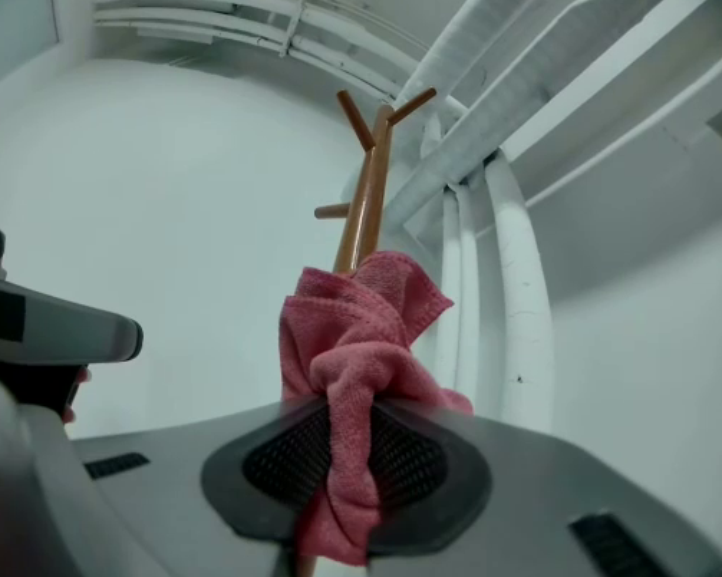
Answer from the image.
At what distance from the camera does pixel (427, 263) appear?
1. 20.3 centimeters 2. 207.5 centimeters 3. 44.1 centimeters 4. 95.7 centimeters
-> 4
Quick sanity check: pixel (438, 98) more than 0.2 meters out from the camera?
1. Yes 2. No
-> 1
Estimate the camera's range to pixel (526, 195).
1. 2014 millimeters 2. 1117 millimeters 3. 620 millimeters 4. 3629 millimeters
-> 3
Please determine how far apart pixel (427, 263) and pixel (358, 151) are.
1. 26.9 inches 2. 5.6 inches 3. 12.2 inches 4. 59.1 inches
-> 1
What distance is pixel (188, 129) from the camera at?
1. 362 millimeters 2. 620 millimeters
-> 2
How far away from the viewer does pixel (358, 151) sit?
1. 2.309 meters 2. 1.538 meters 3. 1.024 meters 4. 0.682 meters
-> 3
